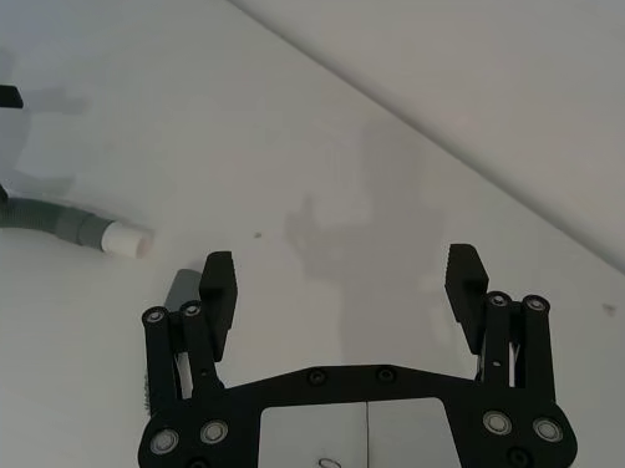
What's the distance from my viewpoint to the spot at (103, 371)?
Depth: 35.3 cm.
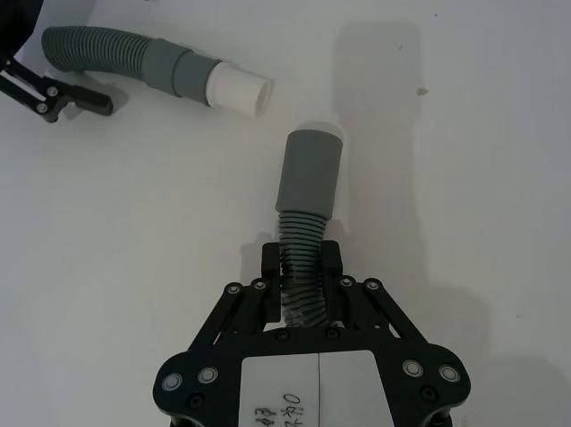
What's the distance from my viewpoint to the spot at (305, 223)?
Depth: 17.0 cm.
